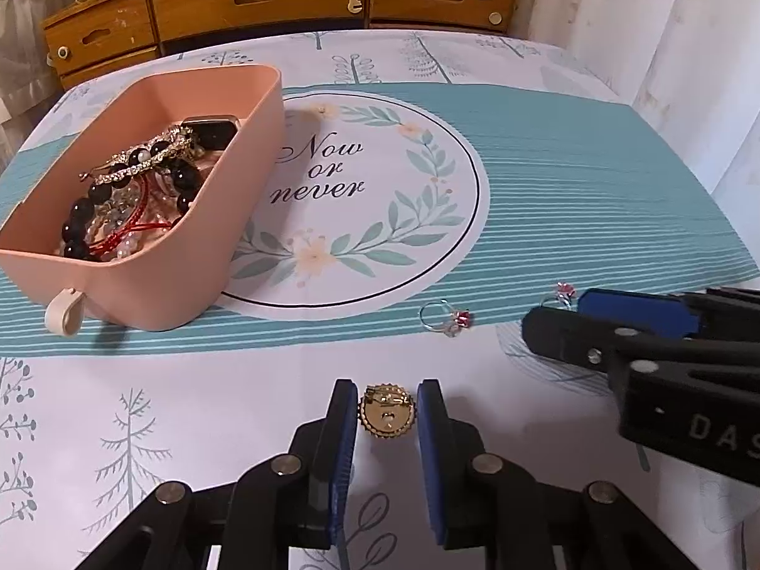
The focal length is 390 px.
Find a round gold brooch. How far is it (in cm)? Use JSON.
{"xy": [385, 417], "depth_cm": 12.2}
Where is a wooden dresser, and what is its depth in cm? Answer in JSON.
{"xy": [272, 3], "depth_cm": 64.6}
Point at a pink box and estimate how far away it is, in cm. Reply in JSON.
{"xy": [246, 155], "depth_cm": 17.7}
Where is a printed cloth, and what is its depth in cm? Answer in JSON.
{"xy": [146, 395], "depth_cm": 13.6}
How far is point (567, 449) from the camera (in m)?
0.135
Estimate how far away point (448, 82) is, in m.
0.302
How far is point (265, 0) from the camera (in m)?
0.636
